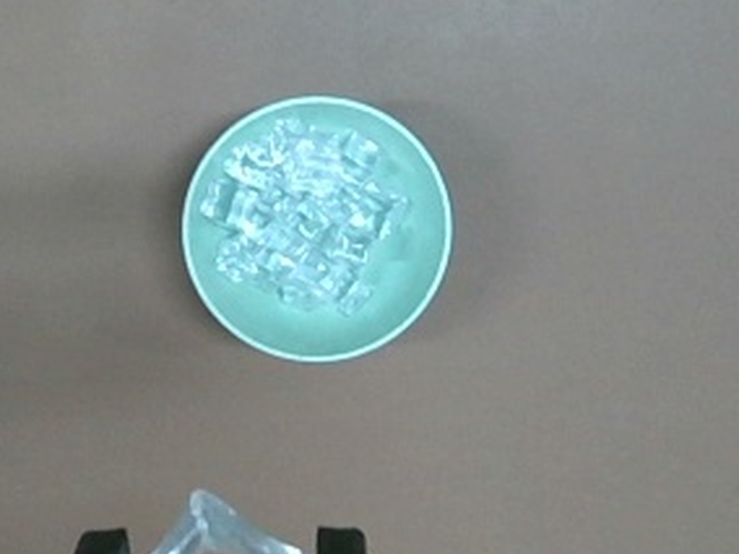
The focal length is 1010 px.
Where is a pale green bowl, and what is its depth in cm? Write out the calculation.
Position in the image: (404, 263)
Edge pixels: (183, 228), (451, 228)
Span in the image = 451 − 183 = 268 px
True span ≈ 13.6 cm
Distance from the camera = focal length × true span / span in the image = 1010 × 13.6 / 268 = 51.3 cm
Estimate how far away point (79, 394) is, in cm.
57.2
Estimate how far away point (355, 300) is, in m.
0.54
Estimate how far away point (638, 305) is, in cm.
56.5
